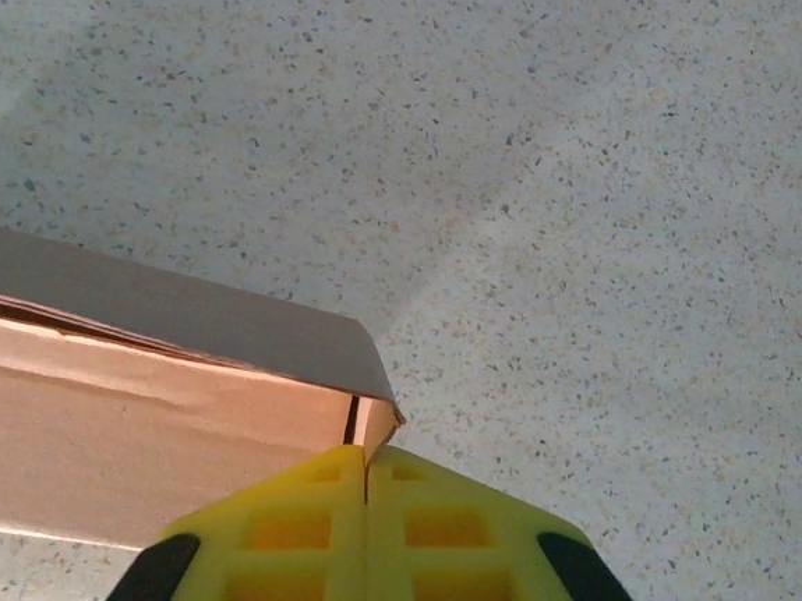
**Would the tool's pointing direction hit within 2 centimetres of the cardboard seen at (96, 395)? Format: JSON**
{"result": false}

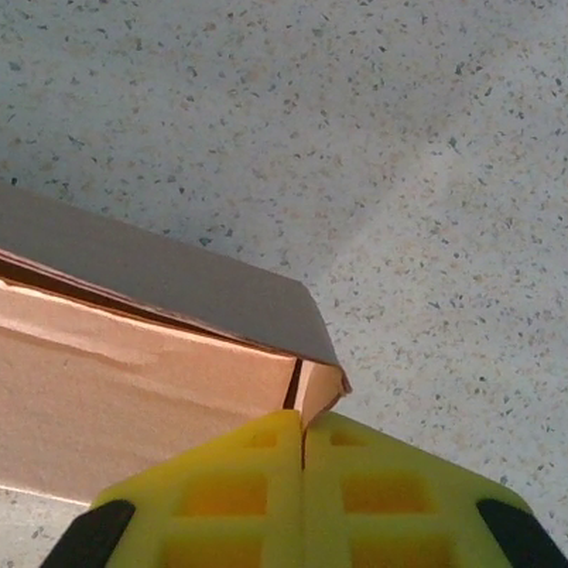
**Would the tool's pointing direction hit within 3 centimetres of the cardboard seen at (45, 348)? Format: JSON**
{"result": false}

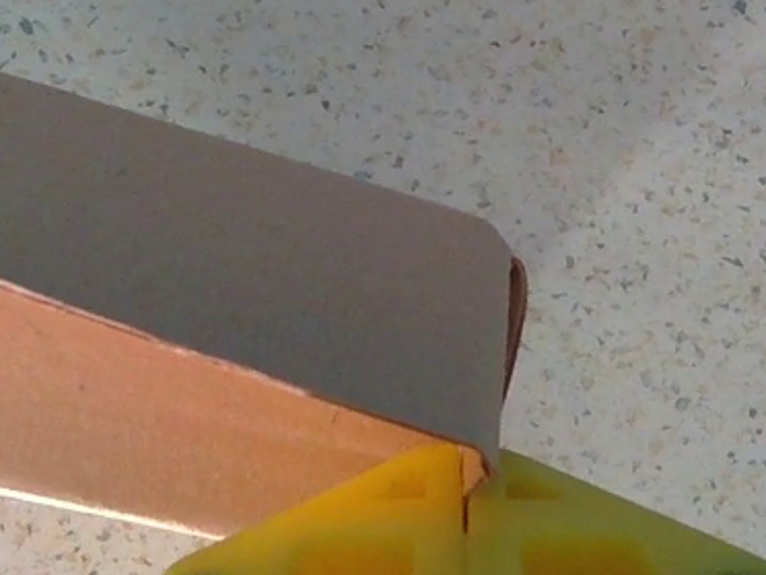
**Would the tool's pointing direction hit within 5 centimetres of the cardboard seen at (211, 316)? Format: JSON**
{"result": true}

